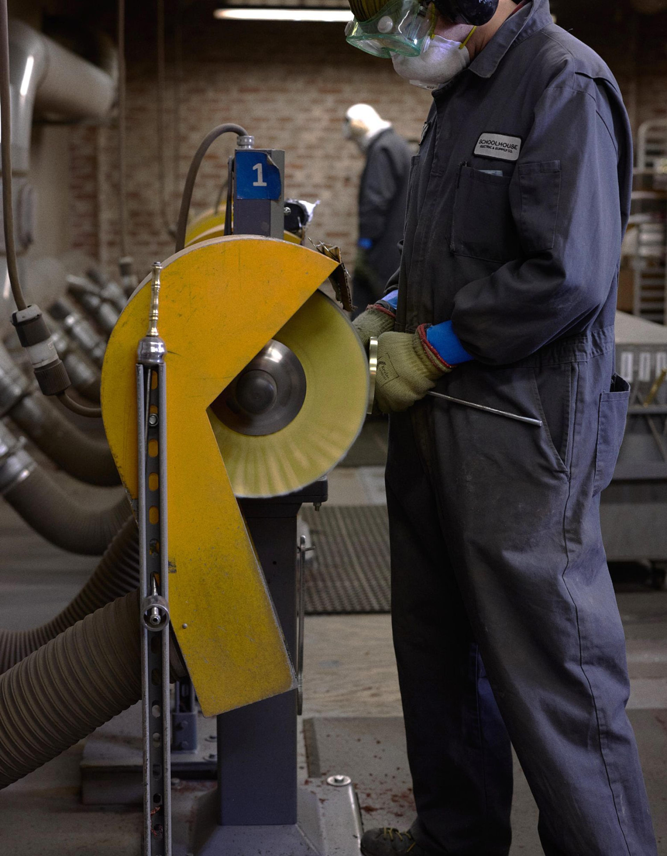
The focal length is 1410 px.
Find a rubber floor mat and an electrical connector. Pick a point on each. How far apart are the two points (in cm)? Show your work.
Rubber floor mat: pixel (347, 560), depth ≈ 410.9 cm
Electrical connector: pixel (41, 350), depth ≈ 240.0 cm
Offset across the image ≈ 74.7 cm
Depth offset = 410.9 - 240.0 = 170.9 cm
Distance = √(offset across the image² + depth offset²) = √(74.7² + 170.9²) = 186.5 cm
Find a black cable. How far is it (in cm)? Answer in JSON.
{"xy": [193, 176], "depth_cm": 247.6}
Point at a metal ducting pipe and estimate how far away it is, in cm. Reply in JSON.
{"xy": [50, 85], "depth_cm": 465.5}
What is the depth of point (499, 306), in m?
2.236
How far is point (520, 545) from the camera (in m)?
2.290
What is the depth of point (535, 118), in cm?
223.8
